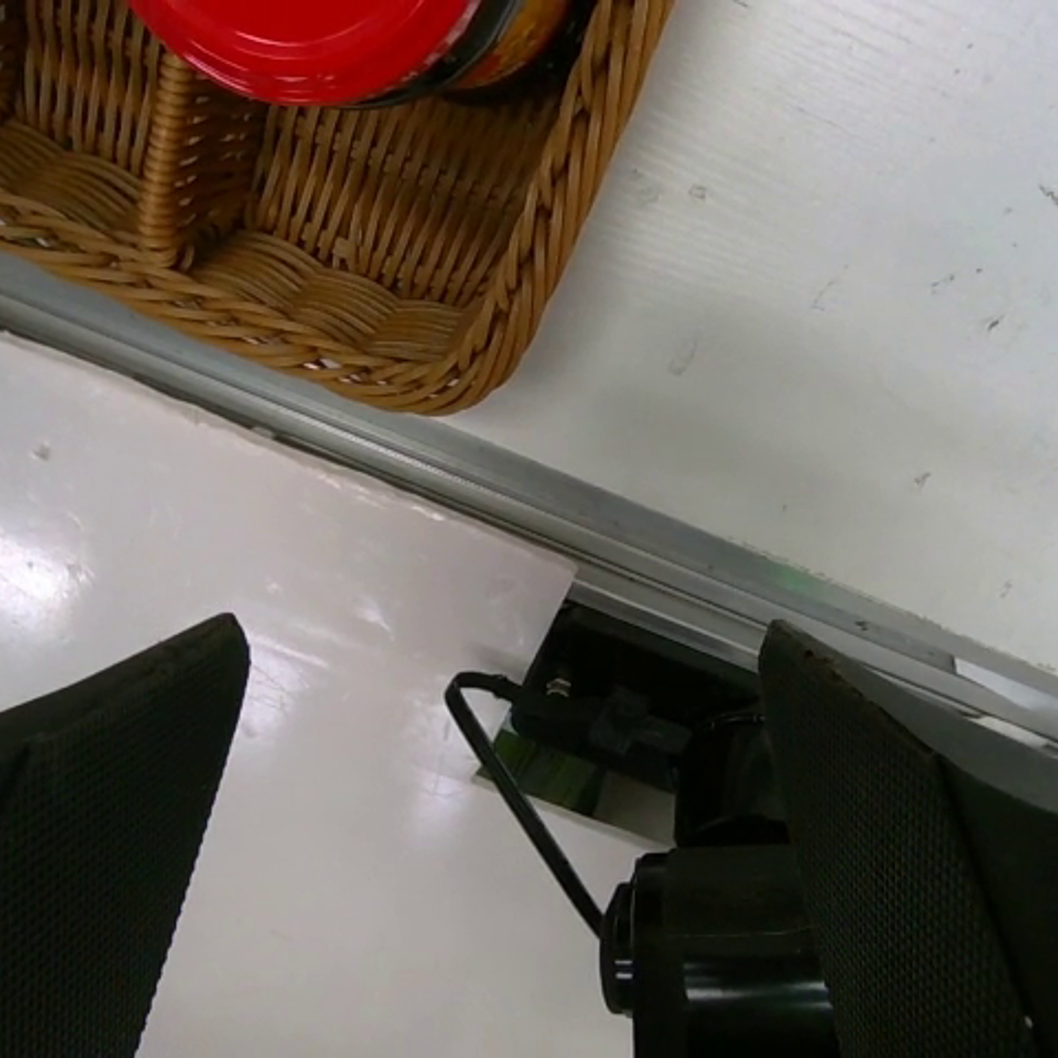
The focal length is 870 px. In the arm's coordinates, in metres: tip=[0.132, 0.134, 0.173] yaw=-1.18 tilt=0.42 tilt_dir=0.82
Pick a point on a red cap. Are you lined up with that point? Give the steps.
Red cap: pixel (274, 49)
Going straight down, the gripper lands at: (608, 354)
Offset right in the picture: about -0.037 m
Offset up in the picture: about 0.089 m
Picture right, in the arm's axes = (cos(yaw), sin(yaw)) = (cos(-1.18), sin(-1.18)) = (0.381, -0.925)
Picture up, in the arm's axes = (-sin(yaw), cos(yaw)) = (0.925, 0.381)
Move = offset right * picture right + offset up * picture up = -0.037 * (0.381, -0.925) + 0.089 * (0.925, 0.381) = (0.068, 0.068) m
Goal = tip + move = (0.132, 0.134) + (0.068, 0.068) = (0.200, 0.202) m
Distance to move = sqrt(0.068^2 + 0.068^2) = 0.096 m
Lined up (within 0.02 m)? 0.096 >= 0.02, so no
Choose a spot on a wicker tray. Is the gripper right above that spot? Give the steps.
Wicker tray: pixel (375, 254)
Going straight down, the gripper lands at: (608, 354)
Offset right in the picture: about -0.076 m
Offset up in the picture: about 0.031 m
Picture right, in the arm's axes = (cos(yaw), sin(yaw)) = (cos(-1.18), sin(-1.18)) = (0.381, -0.925)
Picture up, in the arm's axes = (-sin(yaw), cos(yaw)) = (0.925, 0.381)
Move = offset right * picture right + offset up * picture up = -0.076 * (0.381, -0.925) + 0.031 * (0.925, 0.381) = (0.000, 0.082) m
Goal = tip + move = (0.132, 0.134) + (0.000, 0.082) = (0.132, 0.216) m
Distance to move = sqrt(0.000^2 + 0.082^2) = 0.082 m
Lined up (within 0.02 m)? 0.082 >= 0.02, so no
